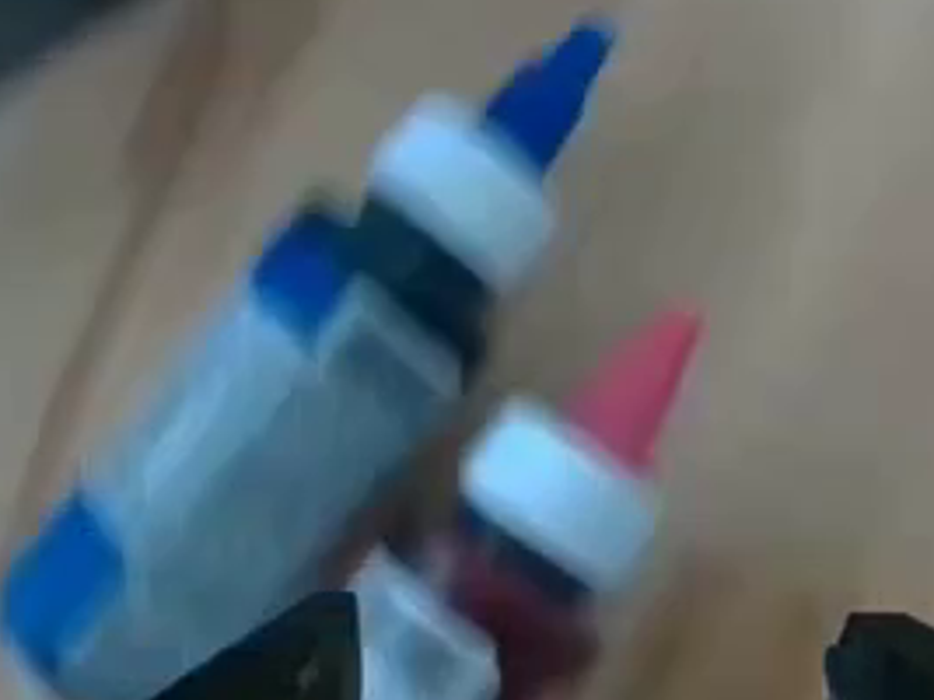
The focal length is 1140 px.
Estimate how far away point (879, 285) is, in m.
0.178
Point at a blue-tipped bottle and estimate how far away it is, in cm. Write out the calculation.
Location: (194, 530)
Edge pixels: (66, 694), (607, 34)
Size in the image = √((607 − 66)² + (694 − 34)²) = 853 px
True size ≈ 11.9 cm
Depth = focal length × true size / size in the image = 1140 × 11.9 / 853 = 15.9 cm
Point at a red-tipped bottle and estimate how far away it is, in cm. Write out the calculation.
Location: (473, 600)
Edge pixels: (400, 558), (570, 688)
Size in the image = √((570 − 400)² + (688 − 558)²) = 214 px
True size ≈ 2.9 cm
Depth = focal length × true size / size in the image = 1140 × 2.9 / 214 = 15.4 cm
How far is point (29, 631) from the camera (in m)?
0.151
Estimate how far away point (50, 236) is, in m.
0.189
